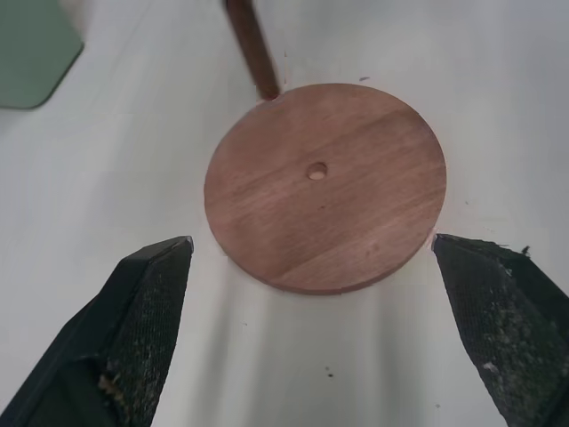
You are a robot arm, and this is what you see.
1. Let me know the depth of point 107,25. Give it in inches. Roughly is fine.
About 14 inches from the camera.
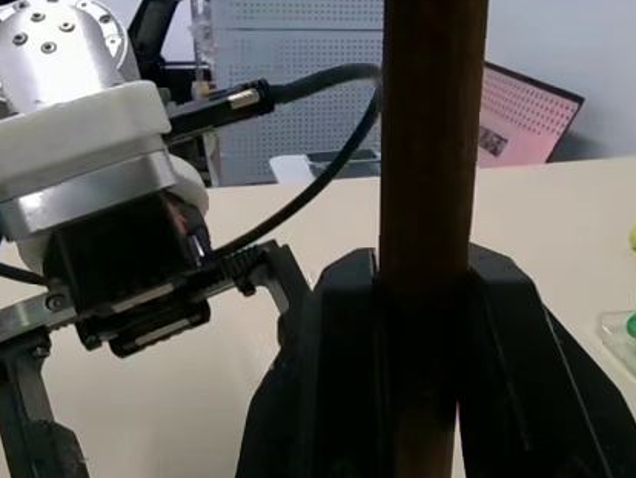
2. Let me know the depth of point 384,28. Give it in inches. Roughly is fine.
About 3 inches from the camera.
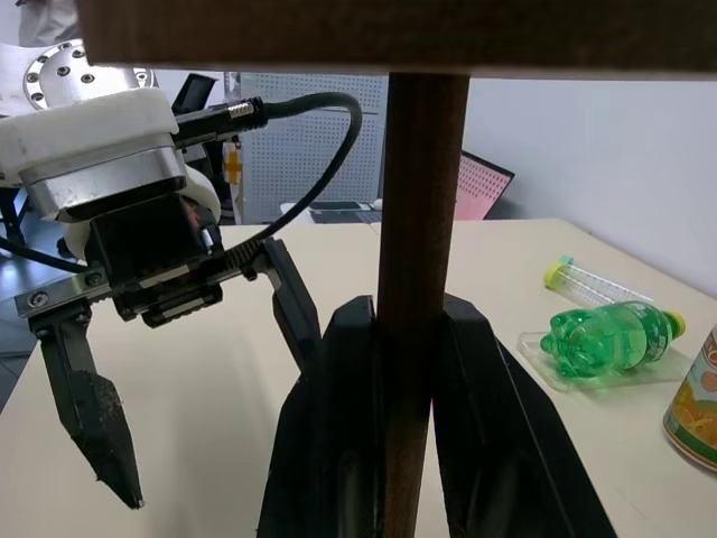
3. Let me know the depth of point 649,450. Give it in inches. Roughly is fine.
About 13 inches from the camera.
